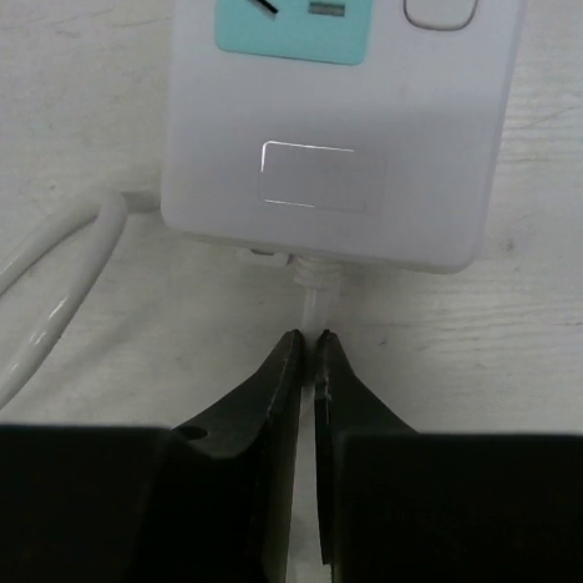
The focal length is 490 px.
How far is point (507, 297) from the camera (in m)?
0.146
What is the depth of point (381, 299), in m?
0.149
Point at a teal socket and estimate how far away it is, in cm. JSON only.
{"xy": [315, 23], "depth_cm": 10.2}
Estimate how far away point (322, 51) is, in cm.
10.3
